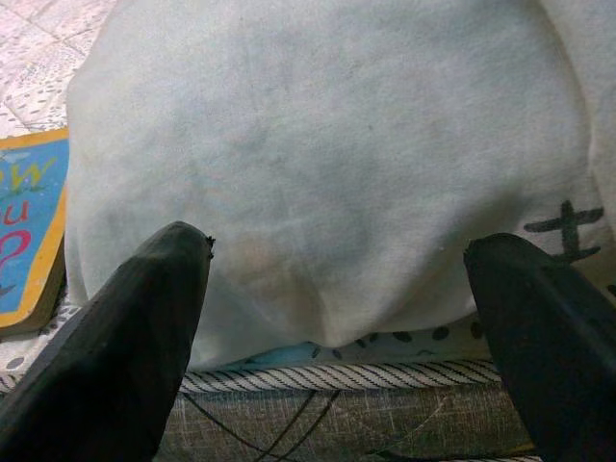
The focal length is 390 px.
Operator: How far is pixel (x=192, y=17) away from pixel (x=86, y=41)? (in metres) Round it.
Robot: 0.46 m
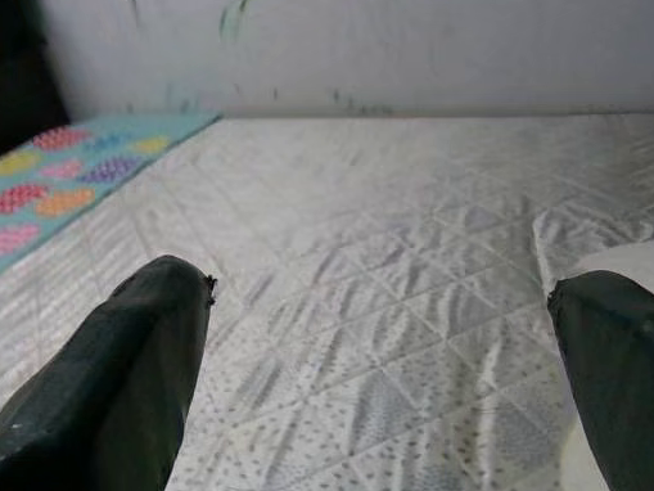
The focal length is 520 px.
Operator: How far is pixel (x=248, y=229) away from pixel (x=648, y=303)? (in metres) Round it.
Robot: 0.96 m
